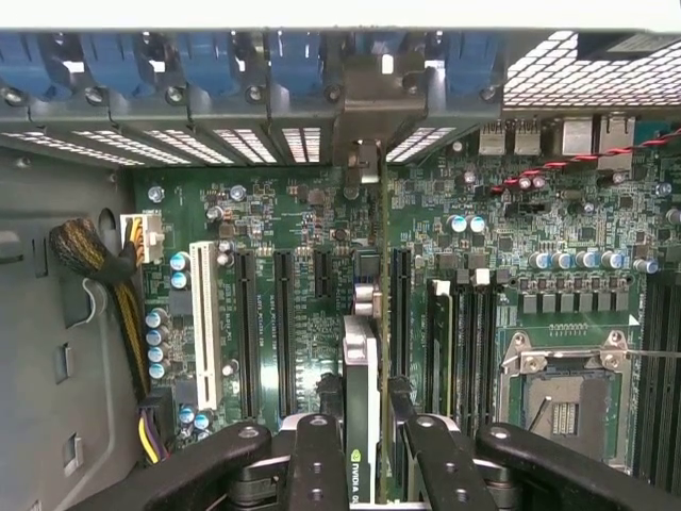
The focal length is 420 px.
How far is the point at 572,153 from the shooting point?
194 millimetres

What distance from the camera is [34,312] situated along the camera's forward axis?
0.485 ft

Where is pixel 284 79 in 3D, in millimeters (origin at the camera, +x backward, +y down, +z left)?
(-99, -43, 13)

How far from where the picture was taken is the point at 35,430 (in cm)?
14.8

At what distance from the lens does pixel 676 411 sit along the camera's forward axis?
23.9 centimetres

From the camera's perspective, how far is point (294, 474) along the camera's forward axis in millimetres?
81

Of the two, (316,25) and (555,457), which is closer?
(316,25)

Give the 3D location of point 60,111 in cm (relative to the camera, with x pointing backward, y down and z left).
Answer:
(-10.6, -3.8, 7.1)

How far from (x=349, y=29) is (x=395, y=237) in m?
0.159

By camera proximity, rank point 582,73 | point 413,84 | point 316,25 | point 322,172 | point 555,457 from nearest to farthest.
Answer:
point 316,25 < point 555,457 < point 413,84 < point 582,73 < point 322,172

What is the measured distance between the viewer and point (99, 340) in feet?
0.624

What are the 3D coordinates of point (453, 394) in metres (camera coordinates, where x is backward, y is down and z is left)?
(-0.231, 0.074, -0.063)

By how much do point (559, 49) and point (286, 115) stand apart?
3.12 inches

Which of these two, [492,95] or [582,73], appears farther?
[582,73]

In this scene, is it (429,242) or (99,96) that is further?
(429,242)

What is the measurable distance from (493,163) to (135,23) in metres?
0.192

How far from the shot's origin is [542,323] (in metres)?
0.231

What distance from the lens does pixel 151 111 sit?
0.107 meters

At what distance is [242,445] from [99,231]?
0.146m

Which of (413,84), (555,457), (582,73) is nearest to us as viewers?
(555,457)

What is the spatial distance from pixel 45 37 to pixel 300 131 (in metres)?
0.065

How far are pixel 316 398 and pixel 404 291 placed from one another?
0.076 m

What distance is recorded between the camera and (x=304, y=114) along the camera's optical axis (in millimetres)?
110
